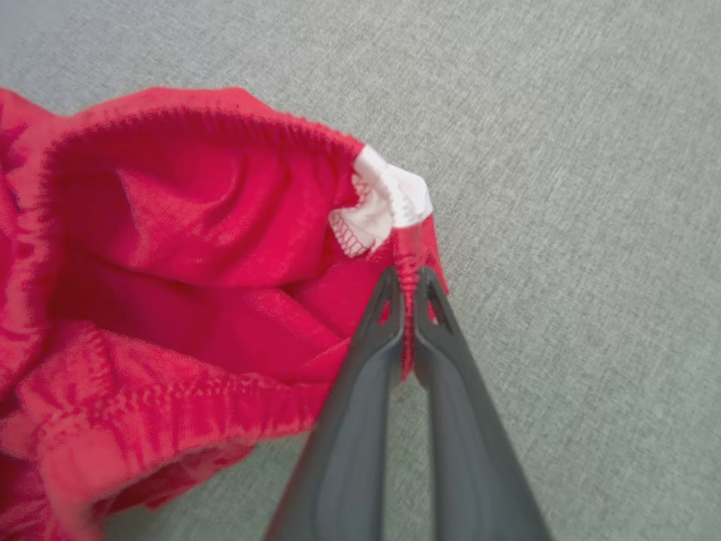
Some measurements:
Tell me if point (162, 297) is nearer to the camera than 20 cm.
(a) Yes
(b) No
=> a
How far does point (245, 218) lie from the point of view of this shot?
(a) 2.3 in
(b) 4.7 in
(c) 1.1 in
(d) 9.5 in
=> b
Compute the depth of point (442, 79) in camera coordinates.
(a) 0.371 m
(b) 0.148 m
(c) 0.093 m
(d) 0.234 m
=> b
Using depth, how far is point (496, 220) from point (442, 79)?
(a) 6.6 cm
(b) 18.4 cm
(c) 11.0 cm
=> a
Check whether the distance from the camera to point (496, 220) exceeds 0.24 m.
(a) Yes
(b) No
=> b
